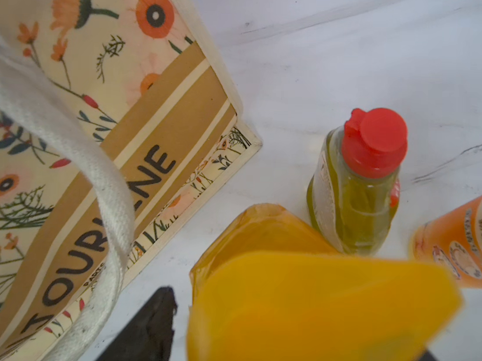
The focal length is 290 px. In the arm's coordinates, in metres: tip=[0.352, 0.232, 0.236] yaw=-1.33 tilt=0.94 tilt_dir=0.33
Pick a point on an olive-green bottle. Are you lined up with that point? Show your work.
Olive-green bottle: pixel (357, 187)
Going straight down, the gripper lands at: (291, 303)
Gap right in the image ~ 0.043 m
Gap up in the image ~ 0.052 m
Image right, in the arm's axes = (cos(yaw), sin(yaw)) = (cos(-1.33), sin(-1.33)) = (0.238, -0.971)
Image up, in the arm's axes = (-sin(yaw), cos(yaw)) = (0.971, 0.238)
Move = gap right * image right + gap up * image up = 0.043 * (0.238, -0.971) + 0.052 * (0.971, 0.238) = (0.061, -0.029) m
New position = tip + move = (0.352, 0.232) + (0.061, -0.029) = (0.413, 0.203) m
Distance to move = sqrt(0.061**2 + (-0.029)**2) = 0.068 m
Lined up (within 0.02 m)? 0.068 >= 0.02, so no
